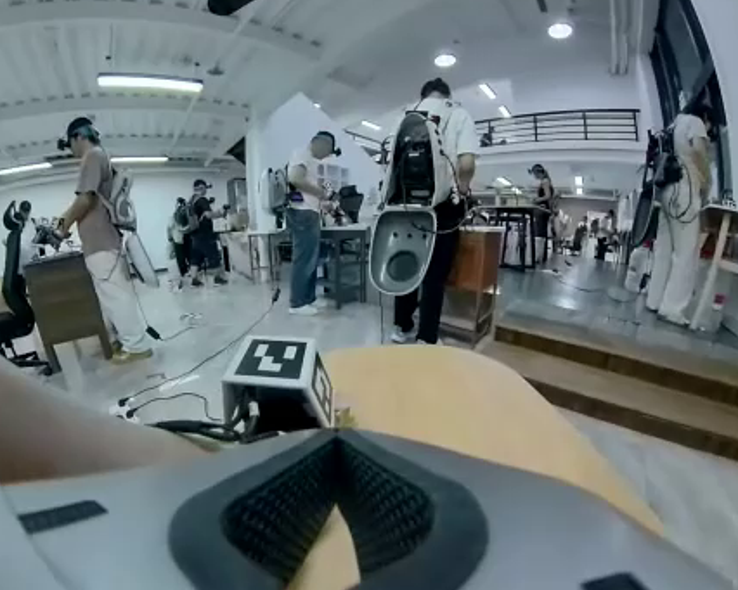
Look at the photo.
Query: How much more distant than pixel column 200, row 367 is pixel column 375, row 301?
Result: 1.35 meters
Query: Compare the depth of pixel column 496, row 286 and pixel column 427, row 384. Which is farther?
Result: pixel column 496, row 286
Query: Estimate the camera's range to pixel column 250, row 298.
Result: 2.83 meters
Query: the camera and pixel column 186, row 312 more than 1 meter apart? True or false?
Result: true
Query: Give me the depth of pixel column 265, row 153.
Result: 3.51 meters
